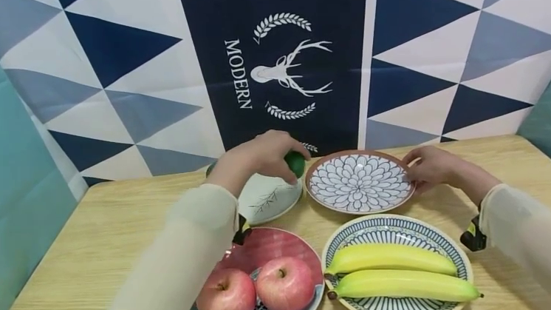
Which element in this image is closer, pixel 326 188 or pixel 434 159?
pixel 434 159

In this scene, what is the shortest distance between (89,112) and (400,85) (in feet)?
2.022

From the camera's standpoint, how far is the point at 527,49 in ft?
2.000

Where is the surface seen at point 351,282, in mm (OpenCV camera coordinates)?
(101, 187, 460)

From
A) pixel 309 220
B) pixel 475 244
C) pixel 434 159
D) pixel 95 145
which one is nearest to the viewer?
pixel 475 244

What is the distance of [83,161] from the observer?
31.44 inches

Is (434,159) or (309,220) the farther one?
(309,220)

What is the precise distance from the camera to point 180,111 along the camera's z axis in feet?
2.355

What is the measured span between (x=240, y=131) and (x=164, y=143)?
16.9 cm

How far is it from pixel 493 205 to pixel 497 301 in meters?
0.143

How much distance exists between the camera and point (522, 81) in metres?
0.656

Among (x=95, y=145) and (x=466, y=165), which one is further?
(x=95, y=145)

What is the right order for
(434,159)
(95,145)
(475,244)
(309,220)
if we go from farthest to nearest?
(95,145), (309,220), (434,159), (475,244)

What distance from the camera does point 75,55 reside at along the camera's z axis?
620 mm

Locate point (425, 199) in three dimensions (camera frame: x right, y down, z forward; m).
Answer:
(0.272, 0.089, 0.630)

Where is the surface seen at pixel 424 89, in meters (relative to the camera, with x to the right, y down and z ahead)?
(0.297, -0.146, 0.697)

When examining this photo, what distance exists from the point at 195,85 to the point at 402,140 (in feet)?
1.551

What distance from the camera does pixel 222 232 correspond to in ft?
1.377

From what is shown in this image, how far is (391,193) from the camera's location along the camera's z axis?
652 millimetres

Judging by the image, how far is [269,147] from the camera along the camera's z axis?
514 millimetres

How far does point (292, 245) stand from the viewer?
56.4cm

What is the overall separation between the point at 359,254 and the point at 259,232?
0.175 metres

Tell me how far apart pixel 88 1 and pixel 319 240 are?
0.569 metres
